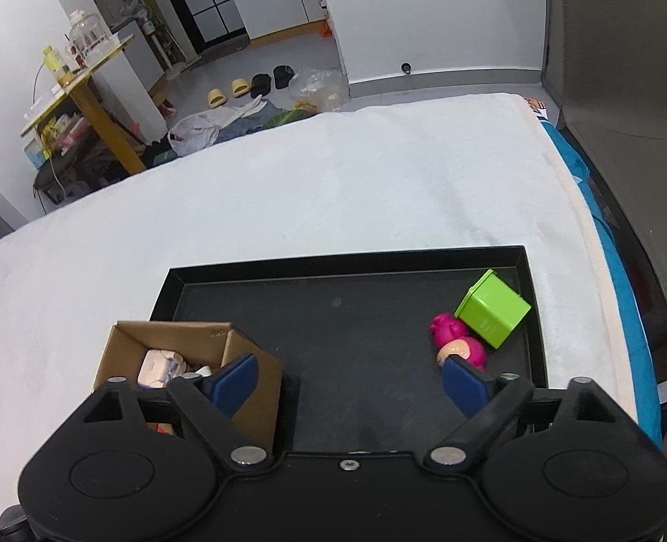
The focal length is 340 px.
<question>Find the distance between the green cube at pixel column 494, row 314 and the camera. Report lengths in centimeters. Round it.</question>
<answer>Looks like 24 cm.</answer>
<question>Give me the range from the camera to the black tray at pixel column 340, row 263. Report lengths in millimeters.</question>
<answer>I'd say 335 mm.</answer>
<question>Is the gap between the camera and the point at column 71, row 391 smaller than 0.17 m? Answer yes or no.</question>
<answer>No.</answer>
